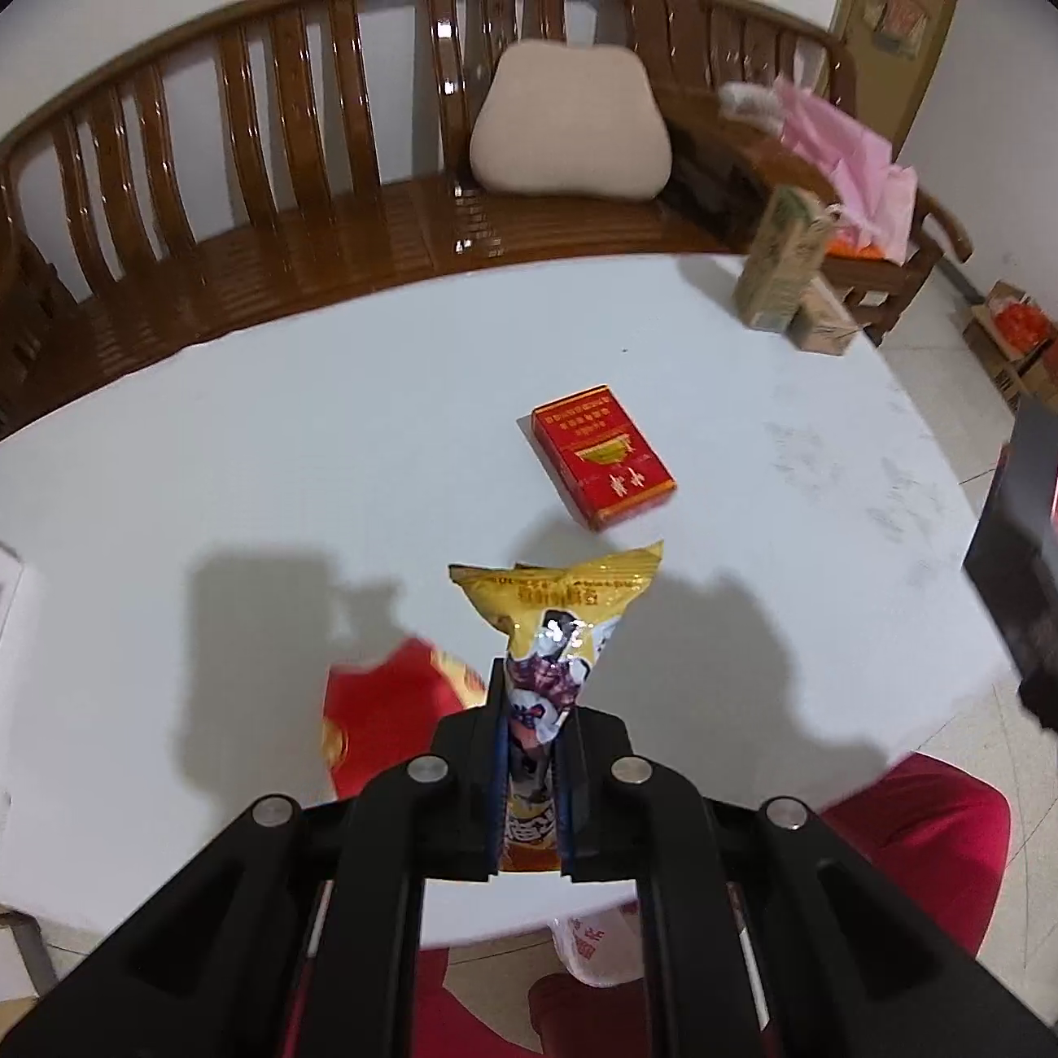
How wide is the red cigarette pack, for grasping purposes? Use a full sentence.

Edge to edge, the red cigarette pack spans 63 mm.

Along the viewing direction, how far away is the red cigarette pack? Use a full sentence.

In this image, the depth of the red cigarette pack is roughly 301 mm.

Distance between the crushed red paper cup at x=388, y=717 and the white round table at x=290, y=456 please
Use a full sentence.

The 3D distance between the crushed red paper cup and the white round table comes to 198 mm.

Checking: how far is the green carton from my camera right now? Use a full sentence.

The distance from the camera to the green carton comes out to 319 mm.

